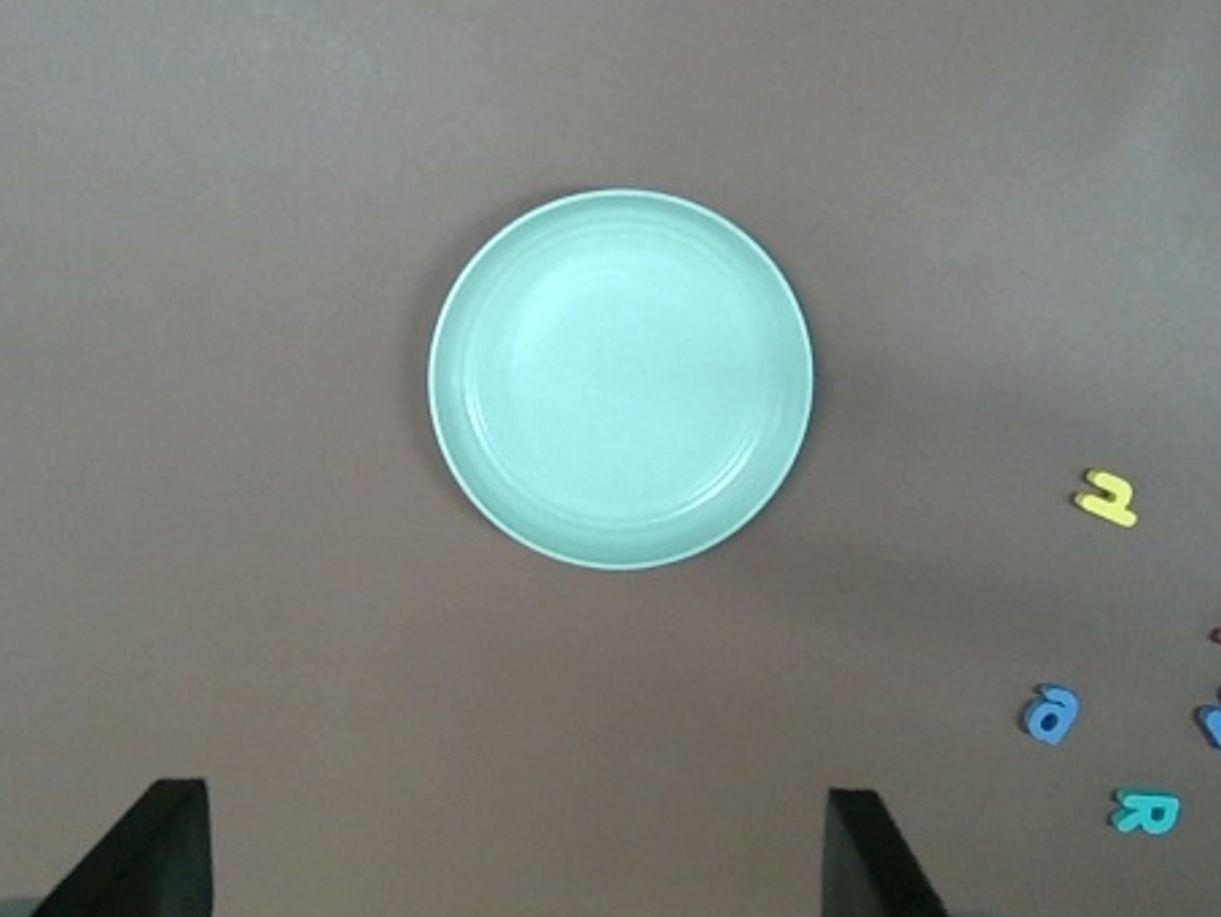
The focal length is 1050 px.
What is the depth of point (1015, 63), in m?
0.532
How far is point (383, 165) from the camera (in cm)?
53.9
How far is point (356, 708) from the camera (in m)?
0.606
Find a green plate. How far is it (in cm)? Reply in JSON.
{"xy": [622, 345], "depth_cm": 55.7}
